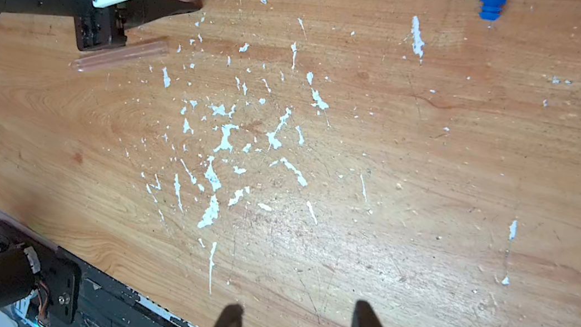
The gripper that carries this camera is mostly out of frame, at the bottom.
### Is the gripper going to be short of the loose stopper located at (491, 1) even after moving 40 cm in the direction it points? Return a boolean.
False

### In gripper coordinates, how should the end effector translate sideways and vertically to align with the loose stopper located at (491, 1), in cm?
You'd move 12.4 cm to the right and 3.9 cm up.

